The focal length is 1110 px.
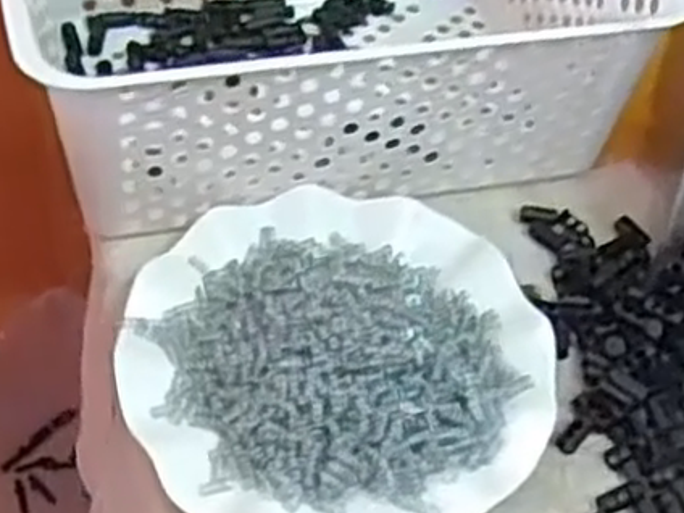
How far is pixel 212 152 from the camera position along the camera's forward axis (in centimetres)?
49.9

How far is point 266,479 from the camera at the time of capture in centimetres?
43.7

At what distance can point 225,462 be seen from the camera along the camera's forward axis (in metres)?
0.444

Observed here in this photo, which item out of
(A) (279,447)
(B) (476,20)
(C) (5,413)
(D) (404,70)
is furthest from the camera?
(C) (5,413)

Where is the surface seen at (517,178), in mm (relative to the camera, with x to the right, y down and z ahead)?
(89, -40, 572)

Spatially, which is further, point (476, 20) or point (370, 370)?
point (476, 20)

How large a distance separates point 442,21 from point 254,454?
32.7cm

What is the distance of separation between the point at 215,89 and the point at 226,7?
192mm

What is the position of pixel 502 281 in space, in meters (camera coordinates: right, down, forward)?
(0.073, 0.011, 0.511)

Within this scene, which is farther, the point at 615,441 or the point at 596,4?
the point at 596,4

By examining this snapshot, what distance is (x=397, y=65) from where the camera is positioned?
48.3 cm

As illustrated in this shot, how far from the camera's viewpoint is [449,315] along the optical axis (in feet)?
1.601

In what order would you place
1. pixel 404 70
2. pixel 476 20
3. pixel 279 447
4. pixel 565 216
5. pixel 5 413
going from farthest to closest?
pixel 5 413 → pixel 476 20 → pixel 565 216 → pixel 404 70 → pixel 279 447

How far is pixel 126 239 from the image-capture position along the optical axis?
527 millimetres

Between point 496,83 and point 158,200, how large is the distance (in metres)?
0.164

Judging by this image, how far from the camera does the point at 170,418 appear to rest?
17.91 inches

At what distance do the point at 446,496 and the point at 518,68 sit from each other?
7.72 inches

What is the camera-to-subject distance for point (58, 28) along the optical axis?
24.42 inches

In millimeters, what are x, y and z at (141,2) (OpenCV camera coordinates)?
(-116, -147, 635)

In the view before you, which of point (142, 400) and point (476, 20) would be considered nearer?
point (142, 400)

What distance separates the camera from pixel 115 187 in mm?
504

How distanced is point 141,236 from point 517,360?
18.4 centimetres

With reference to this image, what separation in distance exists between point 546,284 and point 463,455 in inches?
4.85
